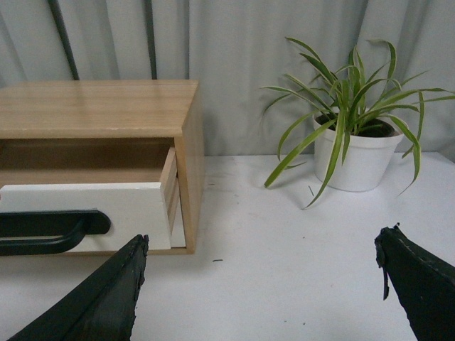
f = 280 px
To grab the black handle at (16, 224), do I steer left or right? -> Left
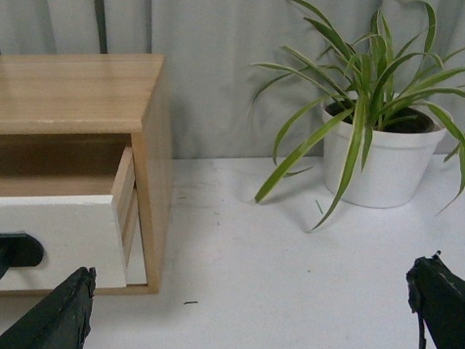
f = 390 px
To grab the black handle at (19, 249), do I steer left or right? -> Left
